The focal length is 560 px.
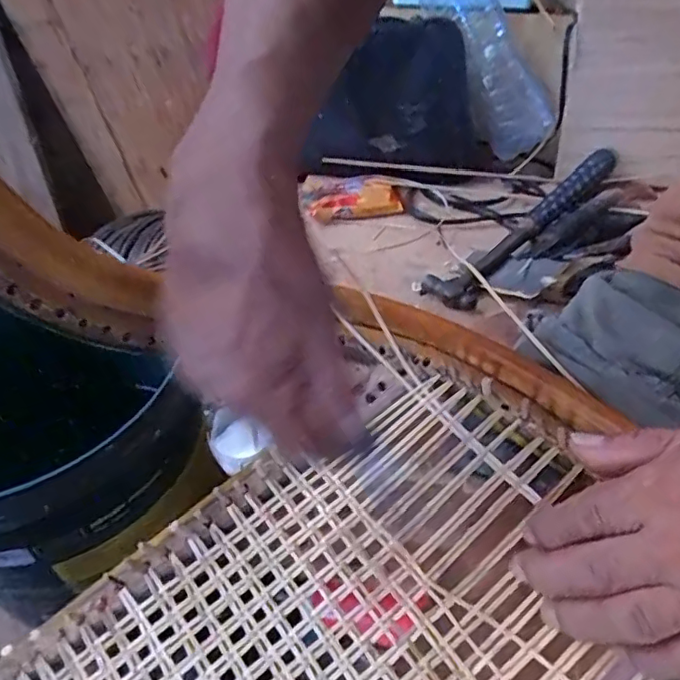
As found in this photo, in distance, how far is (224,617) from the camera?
0.286m

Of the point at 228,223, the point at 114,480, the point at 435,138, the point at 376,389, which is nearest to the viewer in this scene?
the point at 228,223

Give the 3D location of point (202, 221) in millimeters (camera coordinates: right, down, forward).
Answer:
(-49, -43, 200)

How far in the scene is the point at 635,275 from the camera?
0.379 meters

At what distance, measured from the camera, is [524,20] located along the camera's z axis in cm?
67.3

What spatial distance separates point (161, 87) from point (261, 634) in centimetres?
97.8

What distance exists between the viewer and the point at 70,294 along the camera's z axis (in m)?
0.283

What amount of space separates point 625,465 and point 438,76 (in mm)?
538

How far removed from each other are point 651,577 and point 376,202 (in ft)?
1.622

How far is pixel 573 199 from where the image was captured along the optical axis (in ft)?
1.969

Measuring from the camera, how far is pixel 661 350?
32.1 cm

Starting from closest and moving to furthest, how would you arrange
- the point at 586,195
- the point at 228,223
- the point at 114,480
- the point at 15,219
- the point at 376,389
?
the point at 228,223
the point at 15,219
the point at 376,389
the point at 114,480
the point at 586,195

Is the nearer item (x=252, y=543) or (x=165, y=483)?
(x=252, y=543)

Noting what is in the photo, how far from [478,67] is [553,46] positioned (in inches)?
3.74

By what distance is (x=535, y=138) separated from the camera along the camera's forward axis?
68.1 centimetres

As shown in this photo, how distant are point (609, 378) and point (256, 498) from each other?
0.217 m

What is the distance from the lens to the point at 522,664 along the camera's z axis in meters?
0.250

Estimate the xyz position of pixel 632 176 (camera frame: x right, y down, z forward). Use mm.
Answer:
(345, -194, 658)

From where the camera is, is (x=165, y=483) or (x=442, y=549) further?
(x=165, y=483)

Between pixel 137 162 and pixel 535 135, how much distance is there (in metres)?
0.629

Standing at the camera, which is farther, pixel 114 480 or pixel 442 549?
pixel 114 480

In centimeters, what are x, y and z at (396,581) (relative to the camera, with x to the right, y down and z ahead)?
(2.9, 12.2, 28.2)

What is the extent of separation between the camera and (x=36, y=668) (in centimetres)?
28.7
